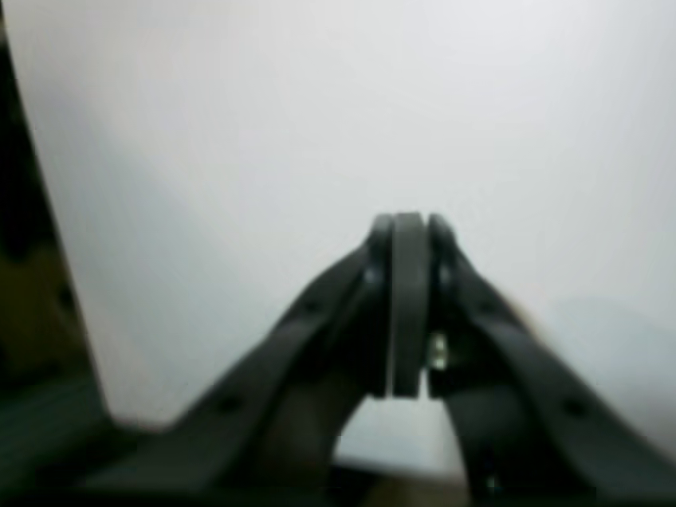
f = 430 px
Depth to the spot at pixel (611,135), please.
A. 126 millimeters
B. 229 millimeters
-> A
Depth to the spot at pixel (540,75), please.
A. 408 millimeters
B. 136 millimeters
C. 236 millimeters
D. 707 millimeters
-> B
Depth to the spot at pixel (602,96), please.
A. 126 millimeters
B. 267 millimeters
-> A
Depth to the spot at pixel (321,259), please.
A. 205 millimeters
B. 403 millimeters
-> A
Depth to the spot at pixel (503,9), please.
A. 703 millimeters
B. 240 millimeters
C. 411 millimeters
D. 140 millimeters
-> D
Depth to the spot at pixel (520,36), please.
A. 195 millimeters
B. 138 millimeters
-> B
